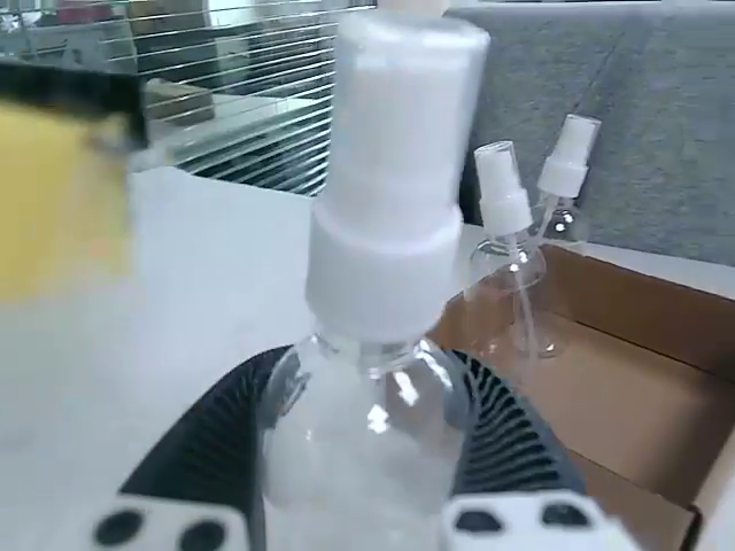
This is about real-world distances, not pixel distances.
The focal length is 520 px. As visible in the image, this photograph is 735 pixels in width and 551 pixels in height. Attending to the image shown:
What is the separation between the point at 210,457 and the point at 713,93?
397mm

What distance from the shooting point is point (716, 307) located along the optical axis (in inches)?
11.87

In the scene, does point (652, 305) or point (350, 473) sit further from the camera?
point (652, 305)

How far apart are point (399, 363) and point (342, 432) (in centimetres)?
1.7

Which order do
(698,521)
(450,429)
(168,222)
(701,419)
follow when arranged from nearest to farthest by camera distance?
1. (450,429)
2. (698,521)
3. (701,419)
4. (168,222)

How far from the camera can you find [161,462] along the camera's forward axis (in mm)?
87

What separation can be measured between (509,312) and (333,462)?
0.649 ft

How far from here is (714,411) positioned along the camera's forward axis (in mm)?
292

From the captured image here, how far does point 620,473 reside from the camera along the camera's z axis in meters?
0.260

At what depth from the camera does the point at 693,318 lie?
0.313 meters

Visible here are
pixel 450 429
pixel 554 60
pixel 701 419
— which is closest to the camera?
pixel 450 429

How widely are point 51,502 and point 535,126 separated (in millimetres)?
414

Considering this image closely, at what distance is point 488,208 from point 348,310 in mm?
174

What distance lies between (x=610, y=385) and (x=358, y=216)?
0.941ft

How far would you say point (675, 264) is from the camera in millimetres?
417

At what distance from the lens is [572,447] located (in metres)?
0.276

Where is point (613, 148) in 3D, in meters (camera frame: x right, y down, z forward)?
(0.180, -0.097, 0.397)

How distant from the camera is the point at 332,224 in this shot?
3.09 inches

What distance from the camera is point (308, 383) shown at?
9.9 centimetres

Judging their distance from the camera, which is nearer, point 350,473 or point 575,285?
point 350,473

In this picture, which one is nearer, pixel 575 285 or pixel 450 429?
pixel 450 429

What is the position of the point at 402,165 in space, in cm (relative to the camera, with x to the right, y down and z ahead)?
(0.3, -1.5, 7.1)

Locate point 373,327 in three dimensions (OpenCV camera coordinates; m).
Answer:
(-0.001, 0.008, 0.084)
